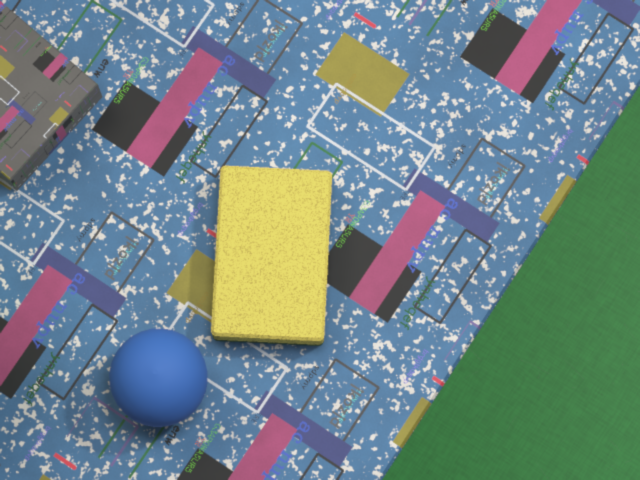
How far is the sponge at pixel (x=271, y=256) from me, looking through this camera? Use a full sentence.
Relative to the camera, the sponge at pixel (x=271, y=256) sits at a depth of 1.45 meters.

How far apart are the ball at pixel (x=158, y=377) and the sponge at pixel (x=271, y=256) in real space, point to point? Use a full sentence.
Going straight from the ball at pixel (x=158, y=377) to the sponge at pixel (x=271, y=256) covers 0.11 meters.

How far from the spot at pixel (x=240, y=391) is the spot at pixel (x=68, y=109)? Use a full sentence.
As the crow flies, the spot at pixel (x=68, y=109) to the spot at pixel (x=240, y=391) is 0.22 meters.

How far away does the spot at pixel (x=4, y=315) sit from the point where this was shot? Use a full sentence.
Seen from the camera, the spot at pixel (x=4, y=315) lies at a depth of 1.47 meters.

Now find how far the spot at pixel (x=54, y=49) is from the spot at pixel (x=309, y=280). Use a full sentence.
The distance of the spot at pixel (x=309, y=280) from the spot at pixel (x=54, y=49) is about 0.23 meters.

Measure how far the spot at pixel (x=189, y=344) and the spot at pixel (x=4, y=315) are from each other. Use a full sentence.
The segment joining the spot at pixel (x=189, y=344) and the spot at pixel (x=4, y=315) has a length of 0.13 meters.

